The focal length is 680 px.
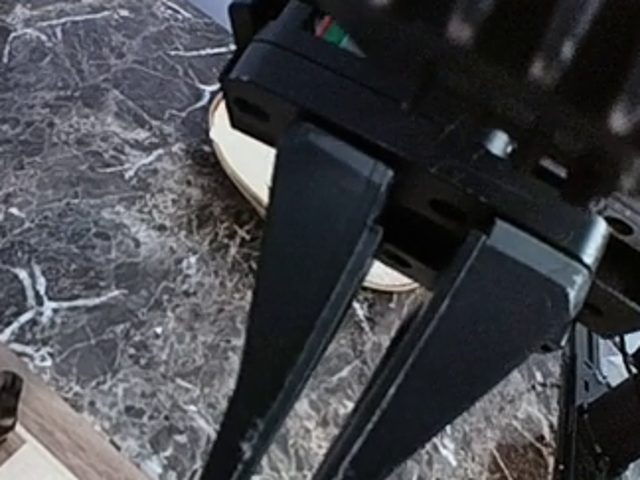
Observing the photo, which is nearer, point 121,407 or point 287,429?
point 121,407

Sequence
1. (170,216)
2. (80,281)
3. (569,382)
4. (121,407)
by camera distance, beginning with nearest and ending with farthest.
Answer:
1. (121,407)
2. (80,281)
3. (170,216)
4. (569,382)

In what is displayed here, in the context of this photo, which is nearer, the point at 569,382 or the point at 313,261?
the point at 313,261

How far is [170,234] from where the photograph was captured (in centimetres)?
38.2

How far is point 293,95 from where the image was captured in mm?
110

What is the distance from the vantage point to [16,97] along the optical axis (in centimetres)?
38.1

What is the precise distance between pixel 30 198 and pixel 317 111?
270 mm

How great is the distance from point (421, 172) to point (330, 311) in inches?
1.07

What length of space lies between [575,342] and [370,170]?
0.583 meters

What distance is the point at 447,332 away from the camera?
0.107m

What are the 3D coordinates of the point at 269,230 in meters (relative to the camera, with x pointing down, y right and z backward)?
(-0.002, -0.008, -0.111)

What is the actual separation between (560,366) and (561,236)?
523mm

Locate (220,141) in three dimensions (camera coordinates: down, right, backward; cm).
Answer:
(-6.4, -6.3, -43.4)

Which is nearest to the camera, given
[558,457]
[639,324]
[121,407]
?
[639,324]

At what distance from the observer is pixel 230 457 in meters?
0.113

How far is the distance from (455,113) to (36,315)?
9.45 inches

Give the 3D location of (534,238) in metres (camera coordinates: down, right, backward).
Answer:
(-0.001, 0.035, -0.106)

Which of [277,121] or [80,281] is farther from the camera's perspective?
[80,281]

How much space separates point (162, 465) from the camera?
0.911 ft

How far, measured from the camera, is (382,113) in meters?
0.110

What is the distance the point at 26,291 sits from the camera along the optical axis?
0.964 feet

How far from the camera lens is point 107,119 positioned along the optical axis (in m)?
0.420

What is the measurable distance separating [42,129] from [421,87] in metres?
0.323
